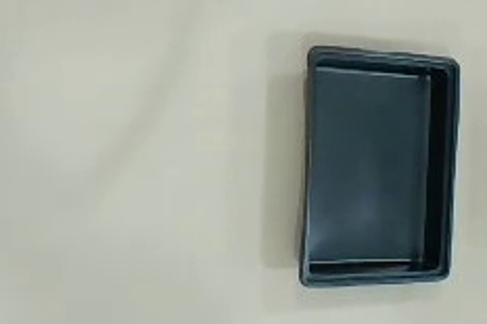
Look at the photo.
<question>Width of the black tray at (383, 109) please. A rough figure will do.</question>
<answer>13 cm.</answer>
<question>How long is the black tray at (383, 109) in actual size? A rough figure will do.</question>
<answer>19 cm.</answer>
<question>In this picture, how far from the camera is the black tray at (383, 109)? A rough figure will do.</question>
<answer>63 cm.</answer>
